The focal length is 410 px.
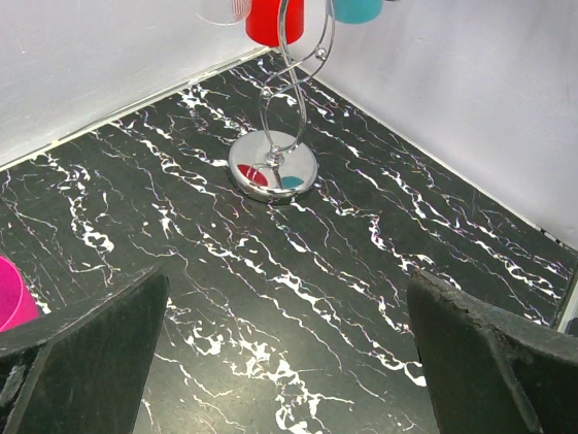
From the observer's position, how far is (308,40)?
0.869 meters

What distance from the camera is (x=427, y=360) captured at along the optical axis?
127 millimetres

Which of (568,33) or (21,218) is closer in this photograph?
(21,218)

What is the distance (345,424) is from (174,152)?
454 millimetres

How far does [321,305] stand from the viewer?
520 mm

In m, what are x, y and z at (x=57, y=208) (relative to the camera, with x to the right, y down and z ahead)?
(-0.307, -0.011, 0.532)

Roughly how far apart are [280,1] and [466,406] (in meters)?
0.535

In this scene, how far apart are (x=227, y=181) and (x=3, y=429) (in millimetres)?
561

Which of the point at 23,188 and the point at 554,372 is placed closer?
the point at 554,372

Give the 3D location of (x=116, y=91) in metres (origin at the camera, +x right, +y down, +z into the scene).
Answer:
(-0.281, -0.205, 0.663)

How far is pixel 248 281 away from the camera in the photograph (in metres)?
0.521

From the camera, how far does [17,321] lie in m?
0.287

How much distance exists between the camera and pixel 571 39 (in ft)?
1.869

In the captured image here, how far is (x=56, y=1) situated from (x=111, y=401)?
57.9cm

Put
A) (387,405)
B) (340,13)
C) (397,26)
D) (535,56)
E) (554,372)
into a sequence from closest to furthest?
1. (554,372)
2. (387,405)
3. (340,13)
4. (535,56)
5. (397,26)

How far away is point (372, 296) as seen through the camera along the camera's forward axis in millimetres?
545

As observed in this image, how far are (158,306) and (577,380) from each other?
12.1 cm

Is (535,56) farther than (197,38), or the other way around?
(197,38)

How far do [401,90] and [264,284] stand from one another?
482 mm

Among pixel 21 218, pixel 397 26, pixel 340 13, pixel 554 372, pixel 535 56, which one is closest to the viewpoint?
pixel 554 372

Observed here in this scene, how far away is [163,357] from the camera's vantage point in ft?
1.452

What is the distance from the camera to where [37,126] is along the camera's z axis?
0.588 m

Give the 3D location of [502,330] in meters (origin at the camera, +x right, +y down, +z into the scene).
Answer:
(0.046, 0.025, 0.086)
